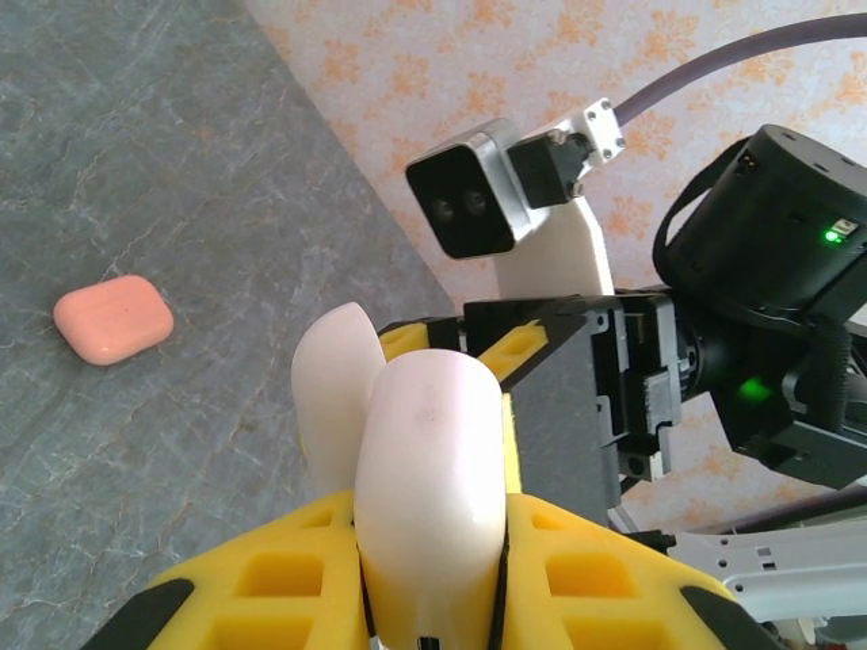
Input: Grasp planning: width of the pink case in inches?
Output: 2.2 in
